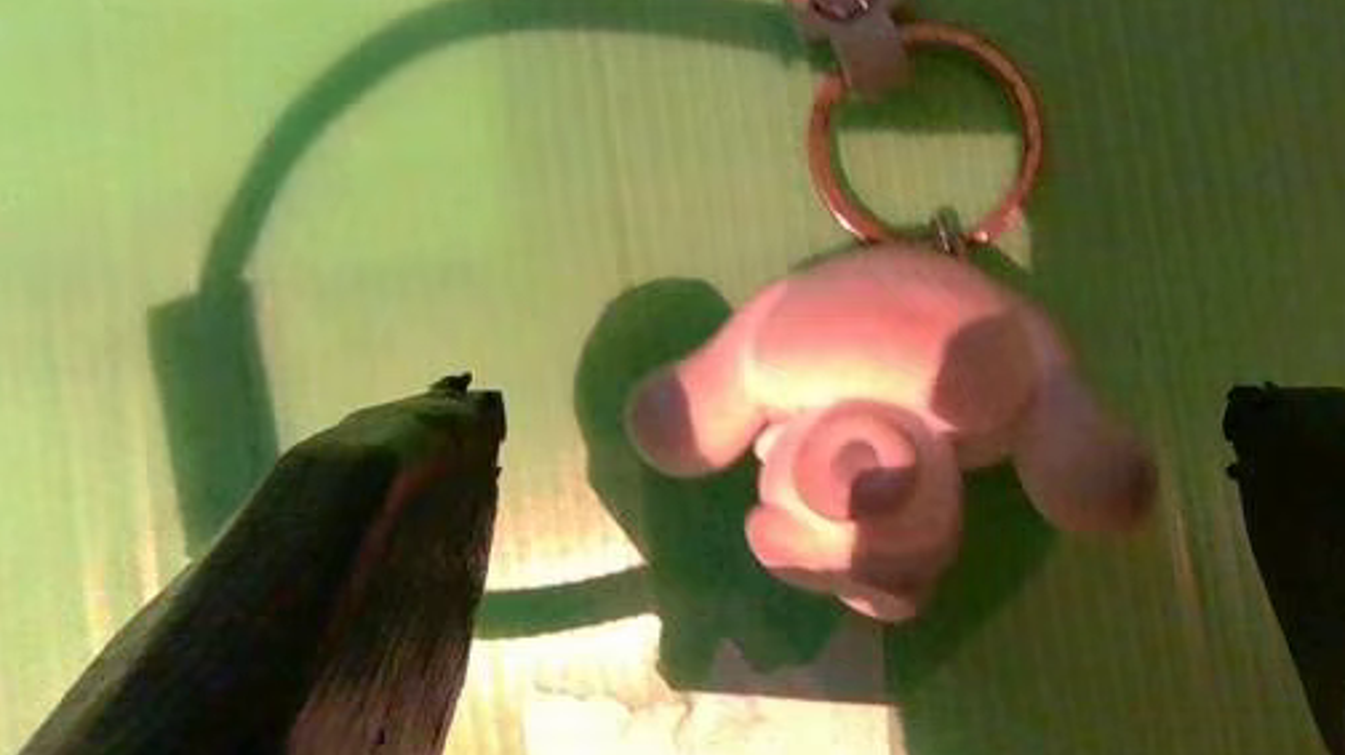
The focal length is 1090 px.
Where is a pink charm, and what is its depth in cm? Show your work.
Pixel: (884, 372)
Edge pixels: (753, 551), (1052, 331)
Span in pixels = √((1052 − 753)² + (551 − 331)²) = 371 px
Real span ≈ 3.6 cm
Depth = focal length × real span / span in pixels = 1090 × 3.6 / 371 = 10.6 cm
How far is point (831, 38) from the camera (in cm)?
12.0
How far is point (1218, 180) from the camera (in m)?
0.121
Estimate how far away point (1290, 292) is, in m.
0.120
